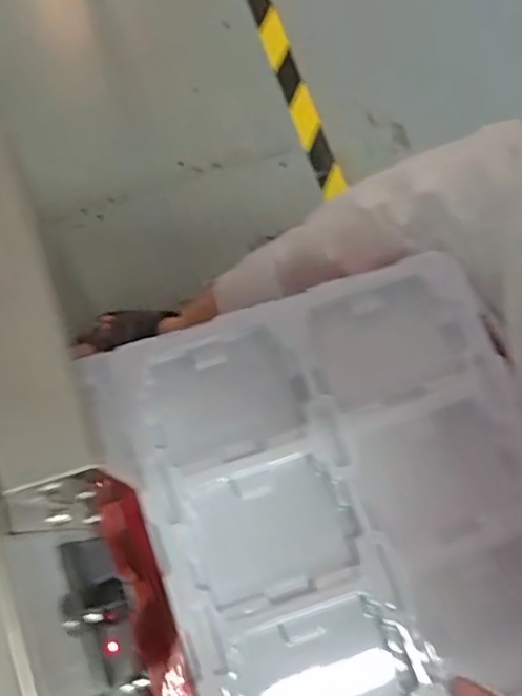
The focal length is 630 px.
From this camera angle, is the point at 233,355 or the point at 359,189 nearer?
the point at 233,355

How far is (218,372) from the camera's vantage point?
45.9cm

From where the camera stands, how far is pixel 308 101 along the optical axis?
1114 millimetres

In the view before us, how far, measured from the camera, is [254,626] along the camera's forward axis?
40.7 cm

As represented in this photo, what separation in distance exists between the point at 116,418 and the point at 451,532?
0.24 metres

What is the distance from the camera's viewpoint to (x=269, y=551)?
1.396ft

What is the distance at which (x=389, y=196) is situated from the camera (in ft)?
1.75

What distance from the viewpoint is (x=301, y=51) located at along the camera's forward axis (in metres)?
1.13

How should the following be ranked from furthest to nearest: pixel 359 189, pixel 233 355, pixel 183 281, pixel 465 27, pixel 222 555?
pixel 465 27, pixel 183 281, pixel 359 189, pixel 233 355, pixel 222 555

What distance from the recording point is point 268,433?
446 millimetres

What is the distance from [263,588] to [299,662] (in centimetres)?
5.2

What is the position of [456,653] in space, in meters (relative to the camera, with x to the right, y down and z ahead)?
(0.126, 0.199, 0.409)

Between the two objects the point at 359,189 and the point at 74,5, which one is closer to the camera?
the point at 359,189

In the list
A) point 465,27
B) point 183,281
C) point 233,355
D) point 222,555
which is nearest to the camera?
point 222,555

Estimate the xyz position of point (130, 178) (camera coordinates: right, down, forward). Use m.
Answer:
(-0.221, -0.283, 1.066)

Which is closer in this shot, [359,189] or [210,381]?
[210,381]

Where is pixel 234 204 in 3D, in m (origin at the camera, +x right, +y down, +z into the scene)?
(-0.045, -0.236, 1.057)

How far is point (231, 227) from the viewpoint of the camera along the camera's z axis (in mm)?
1046

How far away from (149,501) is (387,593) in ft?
0.56

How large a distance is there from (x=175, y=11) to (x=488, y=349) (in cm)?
94.3

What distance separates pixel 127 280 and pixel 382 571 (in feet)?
2.22

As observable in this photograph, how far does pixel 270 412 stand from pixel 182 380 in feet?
0.22

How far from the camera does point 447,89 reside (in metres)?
1.11
